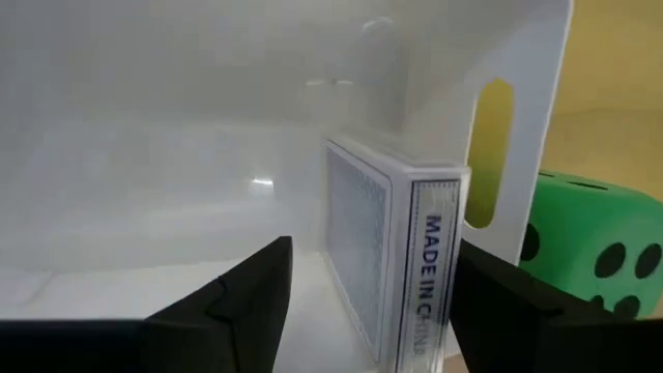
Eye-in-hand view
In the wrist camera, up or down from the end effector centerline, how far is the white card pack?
2.9 cm up
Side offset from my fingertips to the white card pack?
0.4 cm to the right
